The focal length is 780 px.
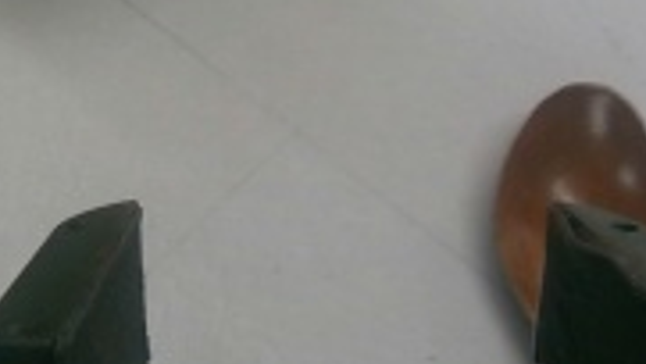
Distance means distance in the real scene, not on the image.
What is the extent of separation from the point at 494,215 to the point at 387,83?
5.2cm

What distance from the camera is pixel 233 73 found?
0.23 meters

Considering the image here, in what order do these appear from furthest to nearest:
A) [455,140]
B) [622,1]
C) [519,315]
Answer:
[622,1] > [455,140] > [519,315]

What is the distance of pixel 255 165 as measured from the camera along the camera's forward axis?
0.694 feet

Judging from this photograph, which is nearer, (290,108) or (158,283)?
(158,283)

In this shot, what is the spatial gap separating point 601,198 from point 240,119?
96 mm

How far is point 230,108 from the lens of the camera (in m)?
0.22

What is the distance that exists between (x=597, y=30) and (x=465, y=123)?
53mm

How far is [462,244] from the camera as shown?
202mm

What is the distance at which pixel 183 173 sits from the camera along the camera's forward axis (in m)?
0.21

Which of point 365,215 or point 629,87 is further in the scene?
point 629,87

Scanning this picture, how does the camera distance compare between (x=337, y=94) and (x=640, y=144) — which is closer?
(x=640, y=144)

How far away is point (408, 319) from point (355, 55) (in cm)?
8.1

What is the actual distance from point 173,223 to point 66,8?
0.08 meters

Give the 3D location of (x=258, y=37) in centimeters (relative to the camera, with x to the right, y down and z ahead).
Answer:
(-1.9, -4.3, 23.2)

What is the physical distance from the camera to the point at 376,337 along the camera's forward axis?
190 mm

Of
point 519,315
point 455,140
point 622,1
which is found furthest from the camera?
point 622,1

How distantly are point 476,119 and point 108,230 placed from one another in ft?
0.48

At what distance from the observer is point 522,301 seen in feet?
0.63

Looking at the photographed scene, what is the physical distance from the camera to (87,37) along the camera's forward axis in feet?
0.76

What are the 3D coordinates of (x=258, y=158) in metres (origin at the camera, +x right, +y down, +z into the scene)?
(-0.018, -0.006, 0.213)

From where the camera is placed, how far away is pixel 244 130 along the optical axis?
0.22m

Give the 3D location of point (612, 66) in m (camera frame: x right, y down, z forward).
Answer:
(0.083, -0.033, 0.231)
